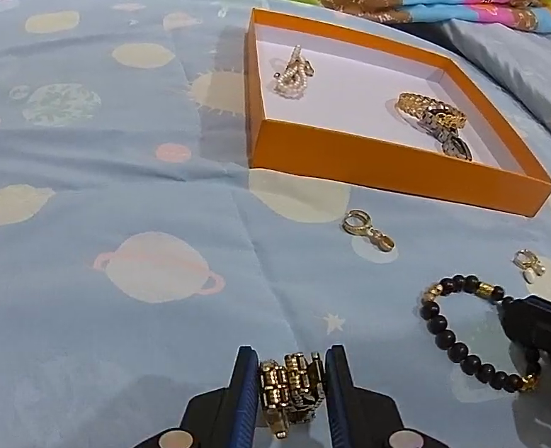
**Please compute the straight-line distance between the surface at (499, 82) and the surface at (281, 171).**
16.7 inches.

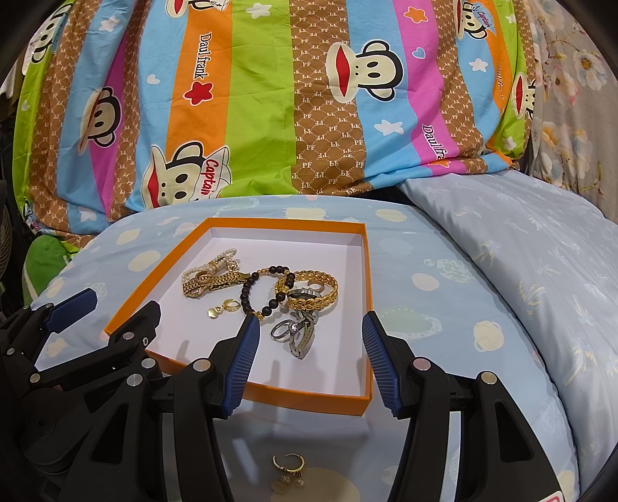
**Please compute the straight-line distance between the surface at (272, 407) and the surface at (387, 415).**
3.0 inches.

